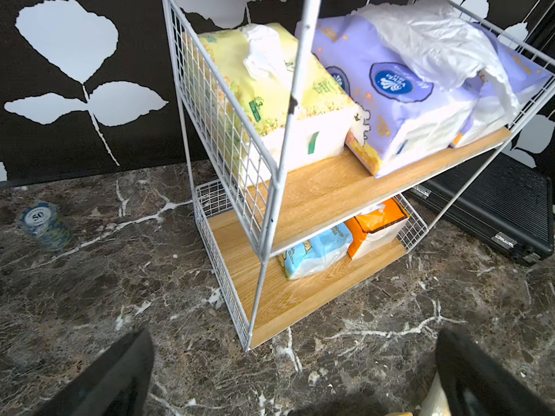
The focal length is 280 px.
**Question:** how much do we translate the arm in the plane normal to the approach direction to target the lavender packs located at (383, 84)
A. left by 58 mm; down by 58 mm
B. right by 58 mm; down by 58 mm
C. left by 58 mm; up by 58 mm
D. right by 58 mm; up by 58 mm
**Answer:** D

**Question:** What's the range from the camera to the lavender packs located at (383, 84)?
A. 195 mm
B. 110 mm
**Answer:** A

